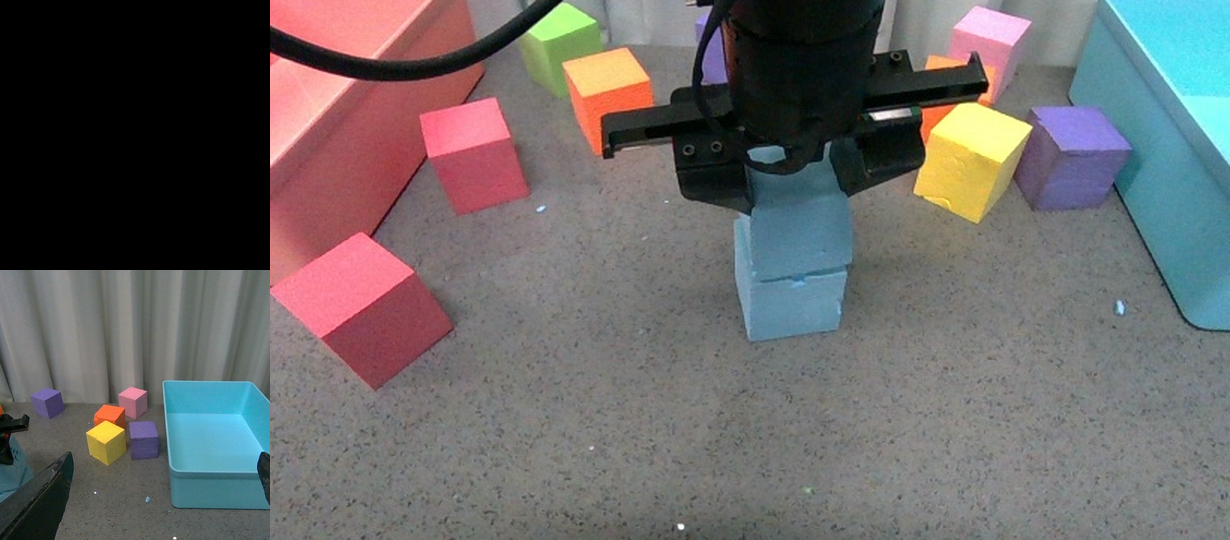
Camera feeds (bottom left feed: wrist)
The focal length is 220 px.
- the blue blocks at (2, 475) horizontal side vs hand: left
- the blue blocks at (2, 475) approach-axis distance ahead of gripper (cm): 15.5
